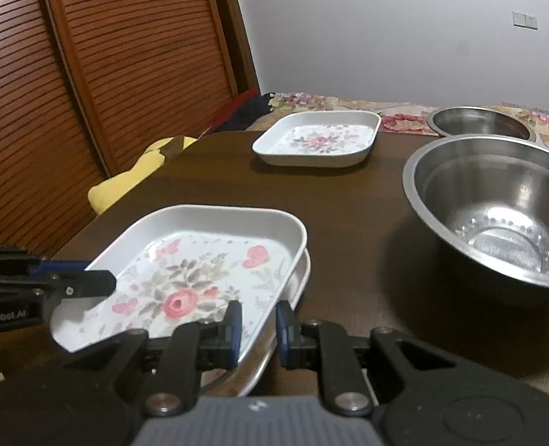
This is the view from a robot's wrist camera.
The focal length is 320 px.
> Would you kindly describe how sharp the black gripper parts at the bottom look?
The black gripper parts at the bottom look somewhat blurry and out of focus.
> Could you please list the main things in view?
There are white floral dishes, metal bowls, a dark table, a black gripper, a yellow item, patterned fabric and a brown slatted panel.
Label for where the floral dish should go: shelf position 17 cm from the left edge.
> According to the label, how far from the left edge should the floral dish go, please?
The label says it should go 17 cm from the left edge.
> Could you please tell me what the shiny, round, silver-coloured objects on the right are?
Metal bowls
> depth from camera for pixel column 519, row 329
~14 cm
